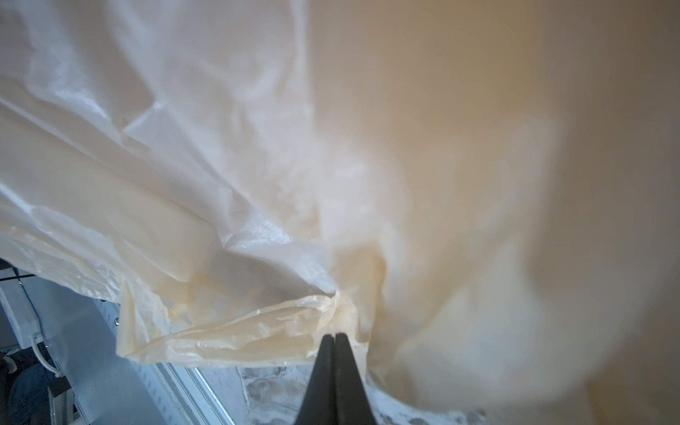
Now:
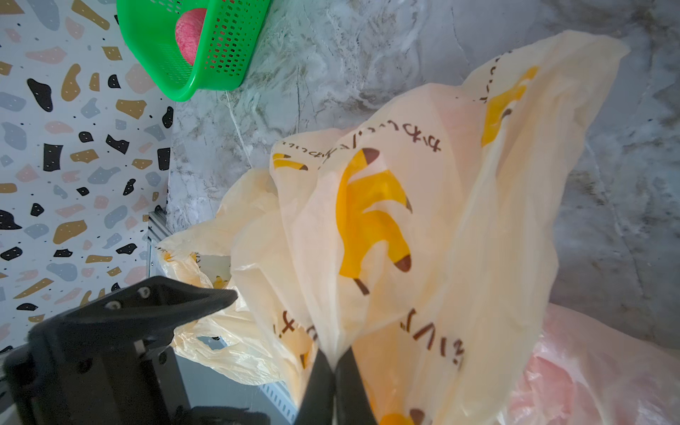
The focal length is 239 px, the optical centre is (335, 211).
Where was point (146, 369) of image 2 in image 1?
moved
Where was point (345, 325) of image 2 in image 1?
moved
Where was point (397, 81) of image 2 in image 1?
out of view
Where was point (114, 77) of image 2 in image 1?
out of view
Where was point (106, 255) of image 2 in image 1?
out of view
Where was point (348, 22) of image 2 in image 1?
out of view
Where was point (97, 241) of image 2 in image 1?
out of view
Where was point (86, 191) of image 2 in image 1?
out of view
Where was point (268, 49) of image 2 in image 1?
out of view
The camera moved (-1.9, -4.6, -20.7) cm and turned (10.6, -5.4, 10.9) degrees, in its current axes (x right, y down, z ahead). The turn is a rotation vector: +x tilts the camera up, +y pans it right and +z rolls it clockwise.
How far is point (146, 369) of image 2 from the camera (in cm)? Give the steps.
Match in image 1: it moved, so can't triangulate
Depth by eye: about 15.8 cm
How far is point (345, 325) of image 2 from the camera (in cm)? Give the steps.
Match in image 1: it moved, so can't triangulate
Depth by eye: about 8.3 cm
